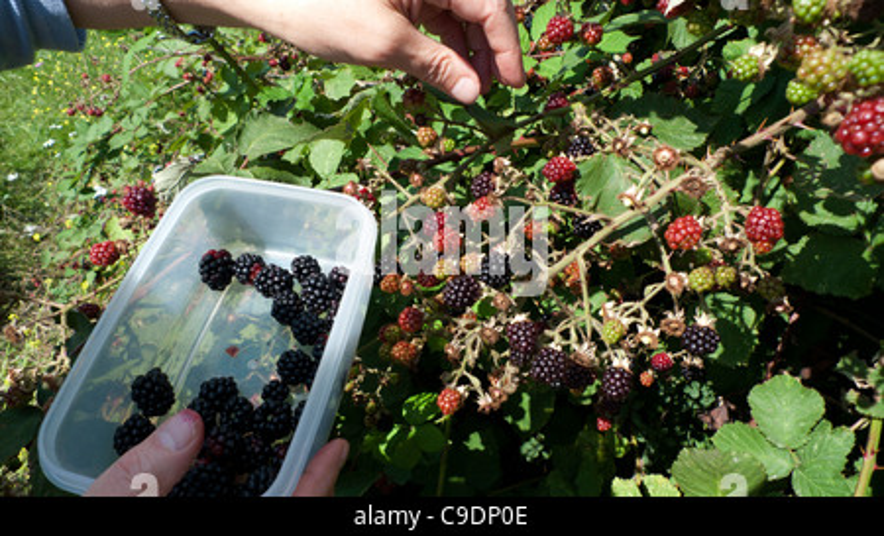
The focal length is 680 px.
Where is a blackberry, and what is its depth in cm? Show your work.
Location: (205, 482)
Edge pixels: (169, 491), (232, 478)
Size in the image = √((232 - 169)² + (491 - 478)²) = 64 px
Actual size ≈ 2.8 cm
Distance from the camera = focal length · actual size / size in the image = 680 · 2.8 / 64 = 29.7 cm
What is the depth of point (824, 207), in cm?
29.2
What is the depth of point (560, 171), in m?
0.300
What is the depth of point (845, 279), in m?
0.292
